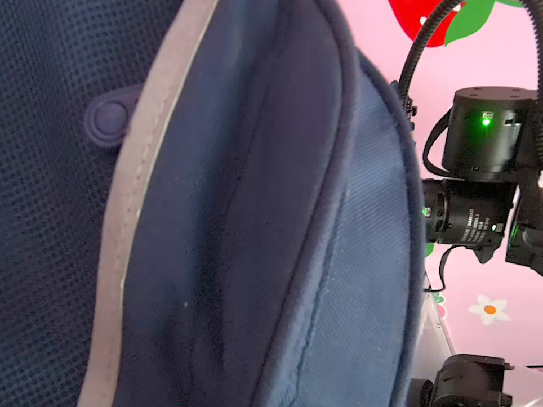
Determine whether point column 21, row 6 is positioned at a distance of less than 0.046m from the camera.
a: No
b: Yes
=> a
I want to know how far point column 502, row 148 is from the camera.
a: 0.57m
b: 1.08m
c: 0.31m
=> c
Which of point column 83, row 301 or point column 481, row 173 is the shorter distance from the camera?
a: point column 83, row 301
b: point column 481, row 173
=> a
How far from the camera would you say point column 102, row 115 is?
a: 0.16m
b: 0.30m
c: 0.09m
d: 0.05m
=> c
Could you estimate how far point column 273, row 7 is from the camera?
a: 0.09m
b: 0.04m
=> a
how about point column 47, row 280, is it farther than 0.05m from the camera
a: No
b: Yes
=> b
